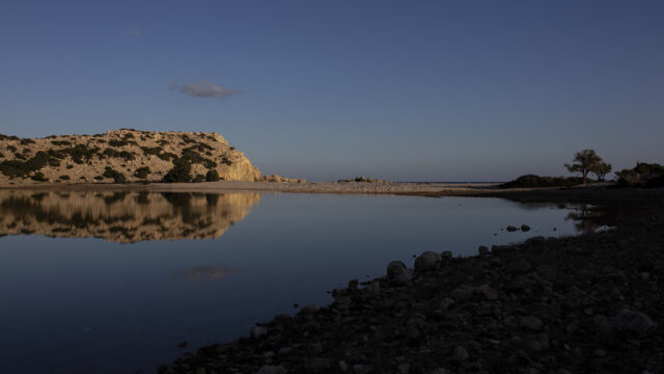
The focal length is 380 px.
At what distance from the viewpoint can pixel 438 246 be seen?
1816cm

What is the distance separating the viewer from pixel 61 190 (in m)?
74.6

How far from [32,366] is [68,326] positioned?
1.88 meters

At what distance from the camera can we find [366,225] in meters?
25.6

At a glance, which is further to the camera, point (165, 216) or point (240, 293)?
point (165, 216)

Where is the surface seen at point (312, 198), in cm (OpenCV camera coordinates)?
(-284, 176, 5666)

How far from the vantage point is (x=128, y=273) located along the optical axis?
1335 cm

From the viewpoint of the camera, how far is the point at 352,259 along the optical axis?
1557cm

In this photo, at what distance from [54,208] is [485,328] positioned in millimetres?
42376

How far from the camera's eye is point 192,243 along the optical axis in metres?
19.3

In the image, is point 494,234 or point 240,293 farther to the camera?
point 494,234

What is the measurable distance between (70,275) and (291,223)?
594 inches

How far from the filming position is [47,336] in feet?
26.2

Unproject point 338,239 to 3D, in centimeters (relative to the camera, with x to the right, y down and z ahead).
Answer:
(36, 278, 2033)

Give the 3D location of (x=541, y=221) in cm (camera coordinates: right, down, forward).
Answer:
(1512, 251, 2772)

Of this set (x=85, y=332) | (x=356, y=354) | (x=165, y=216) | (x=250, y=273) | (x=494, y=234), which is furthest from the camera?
(x=165, y=216)

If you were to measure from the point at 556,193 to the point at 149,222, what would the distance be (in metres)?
57.0

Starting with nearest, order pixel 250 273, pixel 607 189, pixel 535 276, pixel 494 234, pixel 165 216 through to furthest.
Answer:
pixel 535 276 → pixel 250 273 → pixel 494 234 → pixel 165 216 → pixel 607 189

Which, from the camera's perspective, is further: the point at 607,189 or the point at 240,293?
the point at 607,189

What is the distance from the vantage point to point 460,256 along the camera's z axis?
15.4 meters

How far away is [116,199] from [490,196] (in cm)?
5525

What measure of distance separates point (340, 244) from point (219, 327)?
1072cm

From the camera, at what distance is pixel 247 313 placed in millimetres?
9375
